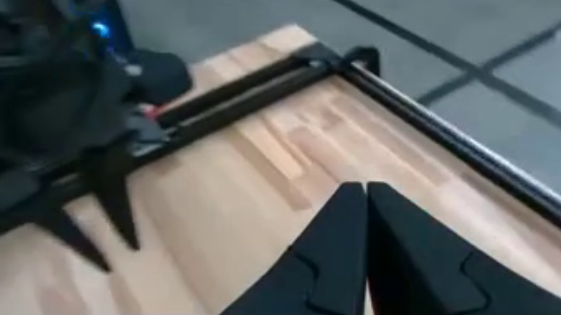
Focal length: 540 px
<question>Hey, which is nearer the camera, the point at column 287, row 81 or the point at column 208, row 271? Tell me briefly.</question>
<answer>Looks like the point at column 208, row 271.</answer>
<question>Need the closer of the point at column 144, row 287 and the point at column 439, row 20 to the camera. Answer in a sentence.</question>
<answer>I'd say the point at column 144, row 287.</answer>
<question>How much farther from the camera is the point at column 304, row 22 than the point at column 535, row 294, in centimeters? Round it. Tell me briefly.</question>
<answer>Close to 258 centimetres.</answer>
